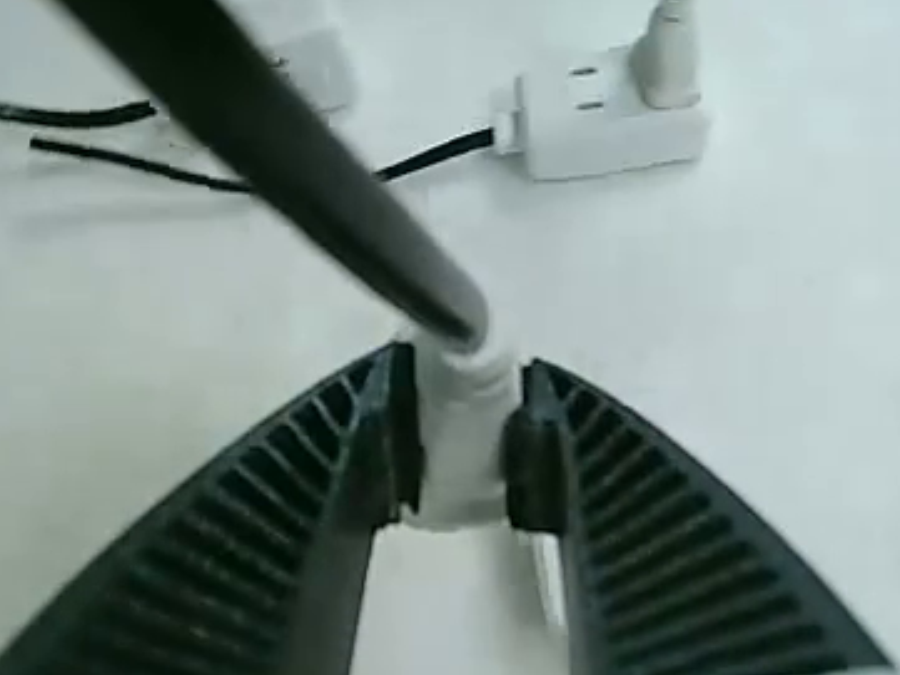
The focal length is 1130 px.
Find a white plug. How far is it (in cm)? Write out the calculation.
Pixel: (619, 108)
Edge pixels: (518, 85), (696, 60)
Size in pixels = √((696 − 518)² + (85 − 60)²) = 180 px
Actual size ≈ 4.8 cm
Distance from the camera = focal length × actual size / size in pixels = 1130 × 4.8 / 180 = 30.1 cm
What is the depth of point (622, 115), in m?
0.290
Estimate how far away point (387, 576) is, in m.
0.256
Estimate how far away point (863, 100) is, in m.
0.305
